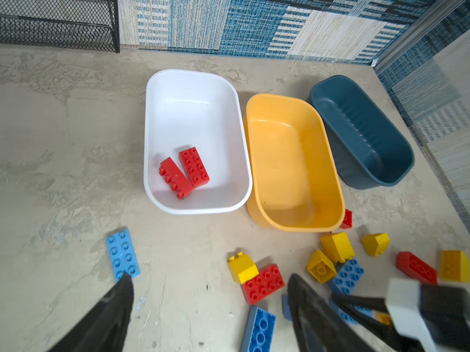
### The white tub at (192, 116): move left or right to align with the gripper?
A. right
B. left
A

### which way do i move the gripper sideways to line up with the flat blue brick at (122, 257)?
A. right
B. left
B

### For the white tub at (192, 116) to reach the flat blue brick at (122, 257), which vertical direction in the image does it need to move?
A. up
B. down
B

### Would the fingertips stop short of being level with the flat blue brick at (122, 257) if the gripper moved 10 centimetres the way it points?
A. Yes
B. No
A

